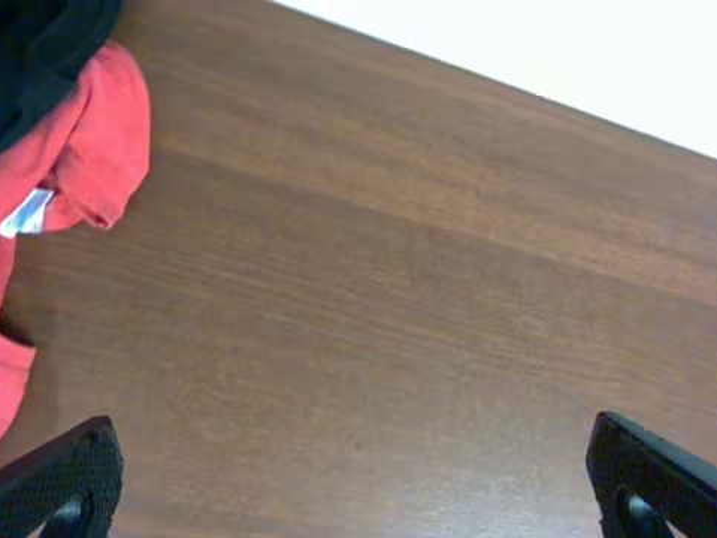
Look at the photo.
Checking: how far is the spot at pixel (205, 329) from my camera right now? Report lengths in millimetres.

About 334 millimetres from the camera.

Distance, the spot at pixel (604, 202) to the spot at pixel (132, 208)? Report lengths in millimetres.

~388 millimetres

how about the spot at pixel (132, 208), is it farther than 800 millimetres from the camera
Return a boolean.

false

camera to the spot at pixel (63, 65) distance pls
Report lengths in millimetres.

295 millimetres, roughly.

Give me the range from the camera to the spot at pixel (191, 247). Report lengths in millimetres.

The camera is 343 millimetres from the spot at pixel (191, 247).

